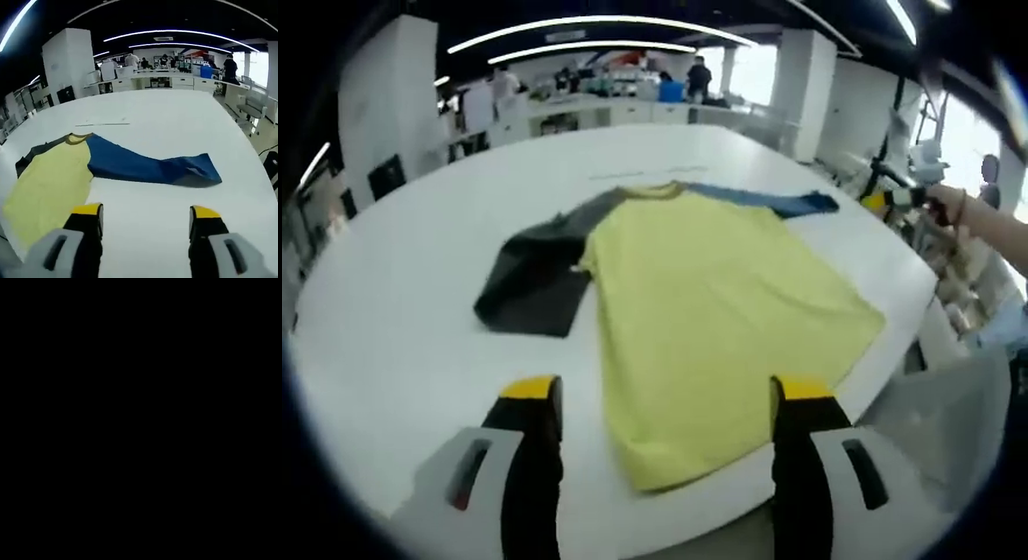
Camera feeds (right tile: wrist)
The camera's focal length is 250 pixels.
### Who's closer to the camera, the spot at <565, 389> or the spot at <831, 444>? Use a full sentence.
Between the spot at <565, 389> and the spot at <831, 444>, the lens is nearest to the spot at <831, 444>.

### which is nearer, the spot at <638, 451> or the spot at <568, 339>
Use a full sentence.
Of the spot at <638, 451> and the spot at <568, 339>, nearest the camera position is the spot at <638, 451>.

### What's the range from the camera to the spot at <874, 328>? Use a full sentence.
The camera is separated from the spot at <874, 328> by 24.1 centimetres.

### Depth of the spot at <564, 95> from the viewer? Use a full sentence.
The spot at <564, 95> has a depth from the camera of 380.9 centimetres.

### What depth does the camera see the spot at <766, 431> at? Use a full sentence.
In camera coordinates, the spot at <766, 431> has a depth of 16.4 centimetres.

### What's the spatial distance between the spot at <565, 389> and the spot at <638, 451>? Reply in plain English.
Straight-line distance, the spot at <565, 389> to the spot at <638, 451>: 7.9 centimetres.

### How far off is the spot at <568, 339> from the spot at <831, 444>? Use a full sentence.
From the spot at <831, 444> to the spot at <568, 339> it is 21.9 centimetres.

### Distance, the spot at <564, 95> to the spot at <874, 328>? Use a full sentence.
As the crow flies, the spot at <564, 95> to the spot at <874, 328> is 571.6 centimetres.

